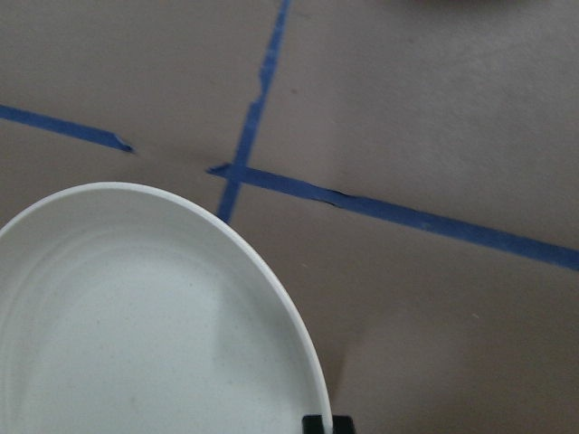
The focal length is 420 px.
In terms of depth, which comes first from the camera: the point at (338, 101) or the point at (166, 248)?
the point at (166, 248)

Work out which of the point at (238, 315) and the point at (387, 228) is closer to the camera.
the point at (238, 315)

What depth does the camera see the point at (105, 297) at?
about 21 cm

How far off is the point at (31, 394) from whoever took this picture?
about 22 cm

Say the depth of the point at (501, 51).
about 23 cm

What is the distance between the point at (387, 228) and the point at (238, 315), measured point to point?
about 9 cm

